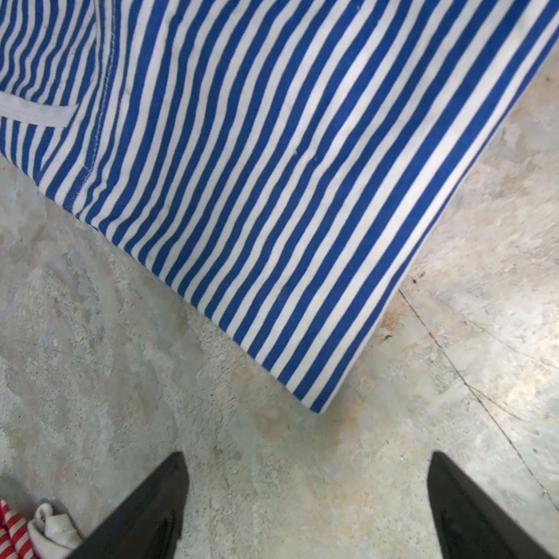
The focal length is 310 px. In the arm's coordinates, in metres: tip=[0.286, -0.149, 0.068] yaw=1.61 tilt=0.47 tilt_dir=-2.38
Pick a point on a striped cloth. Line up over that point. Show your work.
Striped cloth: pixel (262, 140)
Where the gripper would land: (345, 382)
Gap right in the image ≈ -0.042 m
Gap up in the image ≈ 0.109 m
Image right, in the arm's axes = (cos(yaw), sin(yaw)) = (cos(1.61), sin(1.61)) = (-0.039, 0.999)
Image up, in the arm's axes = (-sin(yaw), cos(yaw)) = (-0.999, -0.039)
Move = gap right × image right + gap up × image up = -0.042 × (-0.039, 0.999) + 0.109 × (-0.999, -0.039) = (-0.107, -0.046) m
Goal = tip + move = (0.286, -0.149) + (-0.107, -0.046) = (0.179, -0.195) m
Distance to move = √((-0.107)² + (-0.046)²) = 0.116 m
Lined up before the move (within 0.02 m)? 0.116 ≥ 0.02, so no
